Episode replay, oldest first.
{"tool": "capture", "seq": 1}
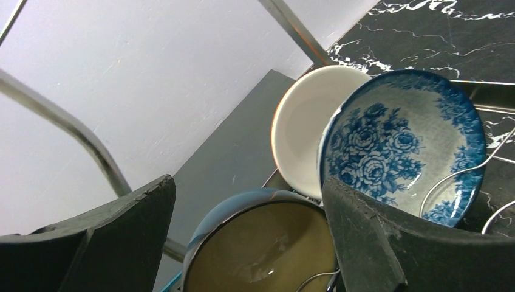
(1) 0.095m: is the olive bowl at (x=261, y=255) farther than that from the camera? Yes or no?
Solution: yes
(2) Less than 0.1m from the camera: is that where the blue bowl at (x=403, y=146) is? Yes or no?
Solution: no
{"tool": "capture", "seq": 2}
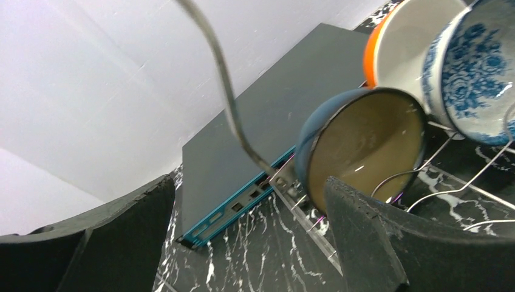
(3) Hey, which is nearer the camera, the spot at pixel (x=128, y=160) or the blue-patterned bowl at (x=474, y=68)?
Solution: the blue-patterned bowl at (x=474, y=68)
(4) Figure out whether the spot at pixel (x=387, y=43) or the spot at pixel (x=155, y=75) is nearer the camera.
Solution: the spot at pixel (x=387, y=43)
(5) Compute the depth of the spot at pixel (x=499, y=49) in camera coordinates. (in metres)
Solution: 0.232m
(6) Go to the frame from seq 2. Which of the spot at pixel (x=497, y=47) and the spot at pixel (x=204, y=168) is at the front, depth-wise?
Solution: the spot at pixel (x=497, y=47)
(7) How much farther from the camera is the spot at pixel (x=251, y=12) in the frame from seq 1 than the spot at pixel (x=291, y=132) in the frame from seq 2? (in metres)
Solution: 0.104m
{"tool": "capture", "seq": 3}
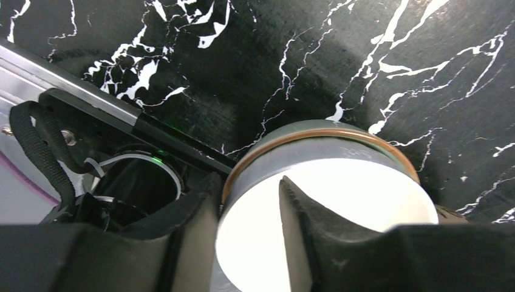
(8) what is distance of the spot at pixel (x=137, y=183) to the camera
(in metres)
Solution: 0.196m
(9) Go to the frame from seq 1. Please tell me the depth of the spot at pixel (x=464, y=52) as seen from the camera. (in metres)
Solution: 0.298m
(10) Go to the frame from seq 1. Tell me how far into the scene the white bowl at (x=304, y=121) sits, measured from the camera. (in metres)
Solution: 0.236m
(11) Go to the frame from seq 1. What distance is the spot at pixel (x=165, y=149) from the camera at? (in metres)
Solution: 0.625m
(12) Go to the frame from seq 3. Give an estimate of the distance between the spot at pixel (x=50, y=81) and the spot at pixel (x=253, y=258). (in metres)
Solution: 0.197m
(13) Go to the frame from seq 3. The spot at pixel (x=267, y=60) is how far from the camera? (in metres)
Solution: 0.176m
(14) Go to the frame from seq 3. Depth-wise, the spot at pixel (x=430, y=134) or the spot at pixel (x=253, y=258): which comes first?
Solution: the spot at pixel (x=253, y=258)
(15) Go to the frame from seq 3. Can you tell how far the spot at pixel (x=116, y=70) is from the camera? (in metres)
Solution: 0.188m
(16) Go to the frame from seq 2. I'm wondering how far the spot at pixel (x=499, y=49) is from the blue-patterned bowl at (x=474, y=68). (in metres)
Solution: 0.022m
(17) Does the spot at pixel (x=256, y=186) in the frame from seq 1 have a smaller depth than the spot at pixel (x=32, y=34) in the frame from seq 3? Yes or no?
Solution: no
